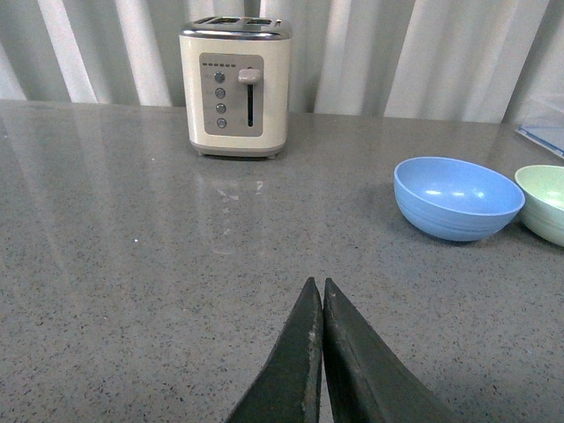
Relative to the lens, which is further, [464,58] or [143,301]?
[464,58]

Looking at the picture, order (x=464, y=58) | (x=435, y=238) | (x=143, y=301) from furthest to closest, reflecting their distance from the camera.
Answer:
(x=464, y=58) > (x=435, y=238) > (x=143, y=301)

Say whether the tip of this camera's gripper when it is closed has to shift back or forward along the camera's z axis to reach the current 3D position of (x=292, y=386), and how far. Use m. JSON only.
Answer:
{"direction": "back", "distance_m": 0.040}

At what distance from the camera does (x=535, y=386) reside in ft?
0.804

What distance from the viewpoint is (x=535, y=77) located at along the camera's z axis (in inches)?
28.91

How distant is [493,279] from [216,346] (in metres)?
0.266

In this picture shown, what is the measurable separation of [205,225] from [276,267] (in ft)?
0.344

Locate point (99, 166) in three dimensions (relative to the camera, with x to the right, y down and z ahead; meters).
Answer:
(-0.269, -0.073, 0.515)

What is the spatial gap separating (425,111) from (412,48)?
0.487 ft

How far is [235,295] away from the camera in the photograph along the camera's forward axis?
307 millimetres

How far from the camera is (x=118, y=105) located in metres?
0.783

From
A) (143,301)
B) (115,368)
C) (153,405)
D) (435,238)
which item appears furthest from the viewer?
(435,238)

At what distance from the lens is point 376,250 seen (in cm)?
36.8

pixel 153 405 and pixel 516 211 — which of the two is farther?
pixel 516 211

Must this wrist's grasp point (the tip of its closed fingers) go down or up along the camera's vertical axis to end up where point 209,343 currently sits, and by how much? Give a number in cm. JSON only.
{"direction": "down", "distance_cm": 7.4}

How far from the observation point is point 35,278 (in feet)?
1.032

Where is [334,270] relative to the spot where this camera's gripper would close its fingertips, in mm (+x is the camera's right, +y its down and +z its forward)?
(42, 30, 238)

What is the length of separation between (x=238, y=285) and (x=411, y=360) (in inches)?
6.05

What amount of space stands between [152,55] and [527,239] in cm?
73.5

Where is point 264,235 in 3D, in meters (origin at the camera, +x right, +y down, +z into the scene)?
(-0.018, 0.021, 0.383)

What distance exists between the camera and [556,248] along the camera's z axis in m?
0.383

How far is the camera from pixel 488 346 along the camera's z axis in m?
0.271

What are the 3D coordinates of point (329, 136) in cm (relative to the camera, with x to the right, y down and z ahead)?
(9.0, -15.2, 66.5)

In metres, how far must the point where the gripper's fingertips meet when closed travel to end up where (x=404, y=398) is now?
0.045

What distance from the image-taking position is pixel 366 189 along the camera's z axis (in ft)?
1.579

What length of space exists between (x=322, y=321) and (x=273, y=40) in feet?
1.462

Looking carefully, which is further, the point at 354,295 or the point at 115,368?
the point at 354,295
